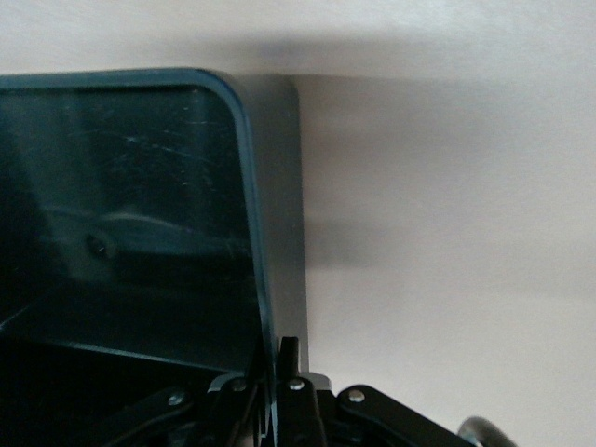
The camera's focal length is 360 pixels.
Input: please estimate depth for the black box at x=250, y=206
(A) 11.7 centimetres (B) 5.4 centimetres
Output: (A) 11.7 centimetres
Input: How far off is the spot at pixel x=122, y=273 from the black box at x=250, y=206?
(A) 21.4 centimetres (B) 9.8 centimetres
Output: (A) 21.4 centimetres
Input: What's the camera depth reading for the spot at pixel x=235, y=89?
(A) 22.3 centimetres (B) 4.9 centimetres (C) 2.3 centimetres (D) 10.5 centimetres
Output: (D) 10.5 centimetres
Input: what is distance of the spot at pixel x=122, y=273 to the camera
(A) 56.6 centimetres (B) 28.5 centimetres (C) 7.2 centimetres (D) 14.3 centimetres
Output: (B) 28.5 centimetres
